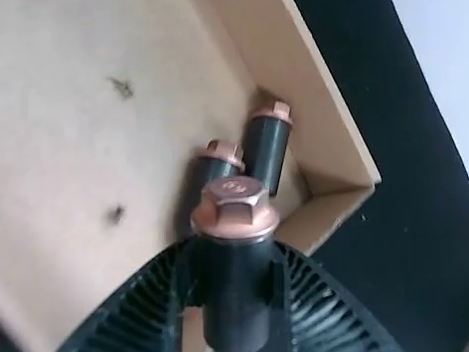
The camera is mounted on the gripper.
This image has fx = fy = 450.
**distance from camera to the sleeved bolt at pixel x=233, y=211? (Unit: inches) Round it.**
4

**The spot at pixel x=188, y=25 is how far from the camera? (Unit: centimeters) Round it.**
23

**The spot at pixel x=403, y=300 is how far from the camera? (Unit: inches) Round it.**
12

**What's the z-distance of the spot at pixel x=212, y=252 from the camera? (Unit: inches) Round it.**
4

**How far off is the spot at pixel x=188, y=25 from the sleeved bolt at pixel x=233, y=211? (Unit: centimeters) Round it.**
15

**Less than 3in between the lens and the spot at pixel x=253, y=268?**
no

